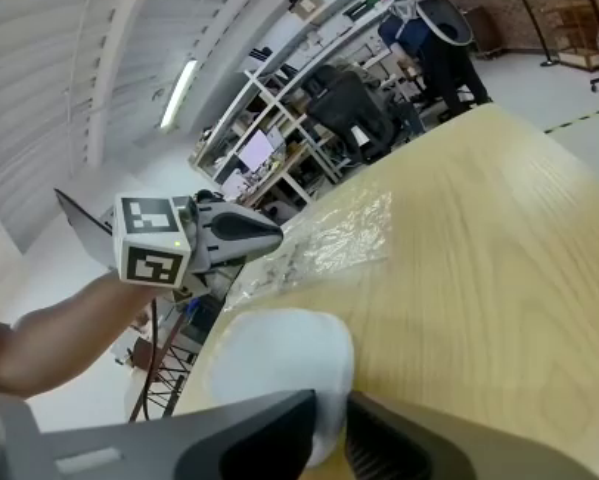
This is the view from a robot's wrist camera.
**Question:** How far away does the surface at (276, 226) sit from the point where this was shot (inches)?
**Answer:** 12

**Question:** Depth to the surface at (452, 356), please. Use inches.
**Answer:** 4

**Question:** Identify the one closer to the camera: the surface at (446, 87) or the surface at (174, 120).
**Answer:** surface at (446, 87)

**Question:** Depth reading at the surface at (503, 240) (inches)?
**Answer:** 5

**Question:** Tell me the distance between the camera and the surface at (275, 235). Use inches.
**Answer:** 12

